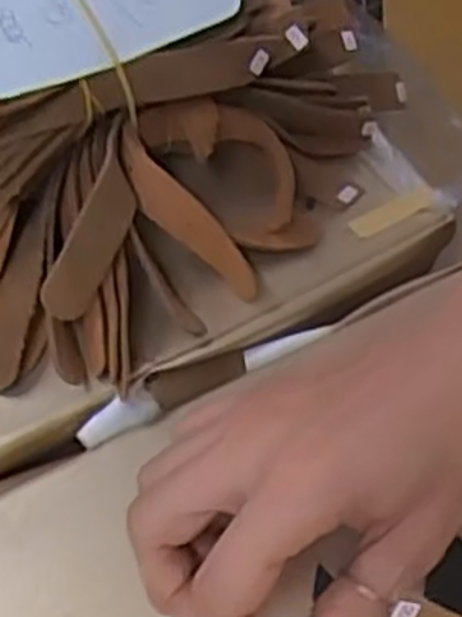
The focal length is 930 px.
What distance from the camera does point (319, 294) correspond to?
1.174 ft

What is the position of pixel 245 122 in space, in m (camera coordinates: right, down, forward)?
(0.006, -0.071, 0.375)

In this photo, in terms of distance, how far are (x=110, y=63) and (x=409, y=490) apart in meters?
0.183

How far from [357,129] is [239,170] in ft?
0.166

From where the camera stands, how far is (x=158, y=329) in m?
0.345

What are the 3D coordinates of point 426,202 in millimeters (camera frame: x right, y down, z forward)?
(79, -42, 380)

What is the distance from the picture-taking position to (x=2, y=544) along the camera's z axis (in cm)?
30.7

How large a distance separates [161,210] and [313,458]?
0.436ft

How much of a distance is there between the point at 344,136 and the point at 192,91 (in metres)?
0.071

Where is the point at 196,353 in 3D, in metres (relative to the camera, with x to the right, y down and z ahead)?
(-0.012, 0.017, 0.346)

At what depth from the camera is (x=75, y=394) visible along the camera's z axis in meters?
0.335

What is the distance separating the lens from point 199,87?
0.354 meters

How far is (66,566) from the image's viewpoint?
302mm

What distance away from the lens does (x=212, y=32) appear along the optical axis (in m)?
0.351

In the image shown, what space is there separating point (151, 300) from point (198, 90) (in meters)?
0.078

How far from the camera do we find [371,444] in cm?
25.4

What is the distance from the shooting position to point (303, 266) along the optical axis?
1.194 ft

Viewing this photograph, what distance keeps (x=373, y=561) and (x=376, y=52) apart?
44.2cm
